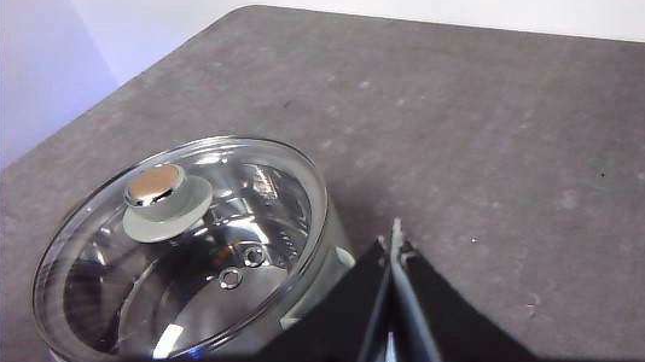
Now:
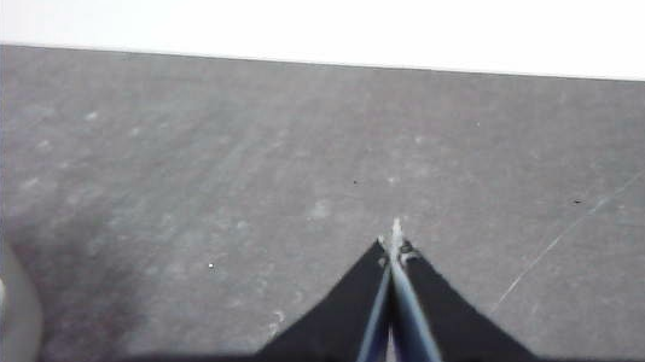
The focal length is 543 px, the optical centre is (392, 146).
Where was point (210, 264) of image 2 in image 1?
[473, 239]
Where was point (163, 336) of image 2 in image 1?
hidden
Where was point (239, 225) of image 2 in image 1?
[495, 205]
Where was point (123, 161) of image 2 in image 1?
[394, 131]
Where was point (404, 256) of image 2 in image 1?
on the gripper
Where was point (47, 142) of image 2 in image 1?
[334, 108]
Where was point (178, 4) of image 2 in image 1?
out of view
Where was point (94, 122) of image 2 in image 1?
[367, 90]
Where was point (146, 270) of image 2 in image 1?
[423, 237]
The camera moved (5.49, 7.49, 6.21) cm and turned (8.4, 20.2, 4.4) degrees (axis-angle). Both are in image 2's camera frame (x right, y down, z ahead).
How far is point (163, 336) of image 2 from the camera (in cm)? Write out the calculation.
Match in image 1: hidden, so can't triangulate
Depth ~ 40.9 cm
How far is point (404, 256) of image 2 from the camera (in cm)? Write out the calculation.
Match in image 1: it moves with the camera, so can't triangulate
Depth ~ 11.7 cm
